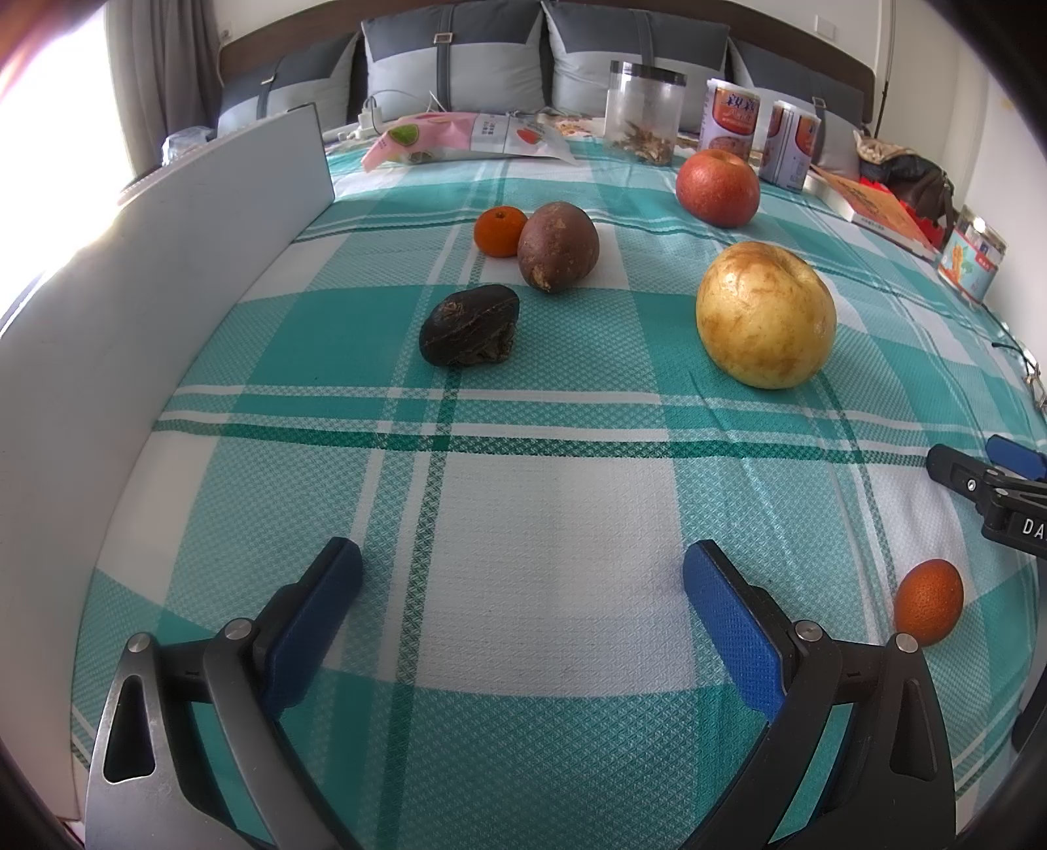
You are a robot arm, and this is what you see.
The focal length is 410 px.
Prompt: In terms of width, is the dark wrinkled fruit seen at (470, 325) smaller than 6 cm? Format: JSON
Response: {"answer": true}

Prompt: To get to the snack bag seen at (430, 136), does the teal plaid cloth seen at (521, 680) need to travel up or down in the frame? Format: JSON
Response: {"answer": "up"}

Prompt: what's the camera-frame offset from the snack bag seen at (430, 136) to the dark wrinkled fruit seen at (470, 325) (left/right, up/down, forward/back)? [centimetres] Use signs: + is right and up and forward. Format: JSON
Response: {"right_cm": 7.1, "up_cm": -25.7, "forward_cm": -17.8}

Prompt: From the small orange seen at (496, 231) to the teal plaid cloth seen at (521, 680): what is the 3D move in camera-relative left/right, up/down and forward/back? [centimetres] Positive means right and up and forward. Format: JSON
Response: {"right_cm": 1.3, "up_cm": -17.3, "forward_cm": -10.7}

